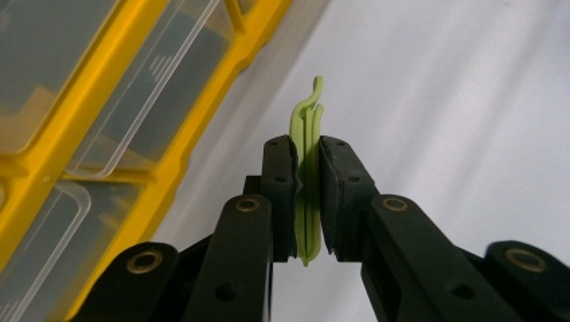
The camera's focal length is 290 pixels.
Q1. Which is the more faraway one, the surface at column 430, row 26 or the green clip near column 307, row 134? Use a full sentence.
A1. Of the surface at column 430, row 26 and the green clip near column 307, row 134, the one sitting further away is the surface at column 430, row 26.

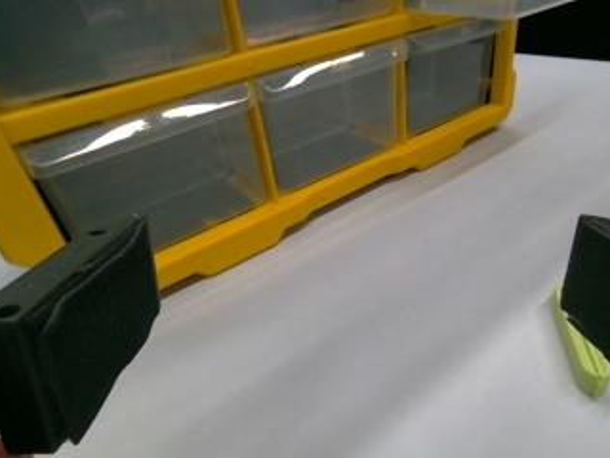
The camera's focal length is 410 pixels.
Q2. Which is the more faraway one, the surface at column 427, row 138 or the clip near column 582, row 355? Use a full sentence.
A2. Of the surface at column 427, row 138 and the clip near column 582, row 355, the one sitting further away is the surface at column 427, row 138.

